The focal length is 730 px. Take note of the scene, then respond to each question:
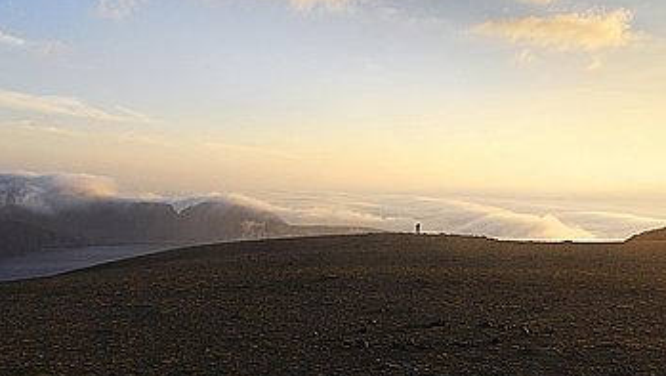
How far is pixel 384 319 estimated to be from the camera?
1012 inches

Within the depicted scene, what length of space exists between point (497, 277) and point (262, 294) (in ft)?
39.6

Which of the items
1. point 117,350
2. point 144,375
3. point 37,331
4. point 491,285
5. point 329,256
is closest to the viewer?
point 144,375

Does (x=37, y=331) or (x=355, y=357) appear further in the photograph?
(x=37, y=331)

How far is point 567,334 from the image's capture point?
21.7 meters

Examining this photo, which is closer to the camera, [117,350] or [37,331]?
[117,350]

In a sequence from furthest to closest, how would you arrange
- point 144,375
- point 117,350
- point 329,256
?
1. point 329,256
2. point 117,350
3. point 144,375

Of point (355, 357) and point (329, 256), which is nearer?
point (355, 357)

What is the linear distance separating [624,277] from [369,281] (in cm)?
1319

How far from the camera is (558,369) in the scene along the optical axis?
17.6m

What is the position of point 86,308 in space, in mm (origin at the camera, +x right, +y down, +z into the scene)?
(-10297, 5071, 32598)

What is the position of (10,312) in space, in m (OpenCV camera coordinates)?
(-13.44, 5.20, 32.81)

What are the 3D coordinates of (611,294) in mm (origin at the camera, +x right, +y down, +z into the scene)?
(11910, 4603, 30394)

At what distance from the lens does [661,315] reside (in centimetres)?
2497

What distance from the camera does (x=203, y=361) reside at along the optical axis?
2040 cm

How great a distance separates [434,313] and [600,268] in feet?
65.0

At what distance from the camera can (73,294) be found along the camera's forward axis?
37.8m

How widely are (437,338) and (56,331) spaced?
1355cm

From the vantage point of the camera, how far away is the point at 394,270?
135 feet

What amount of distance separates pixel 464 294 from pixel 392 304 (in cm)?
395

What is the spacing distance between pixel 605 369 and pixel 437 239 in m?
49.2

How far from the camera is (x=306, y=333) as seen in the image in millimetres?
23956

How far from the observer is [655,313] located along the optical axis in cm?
2536
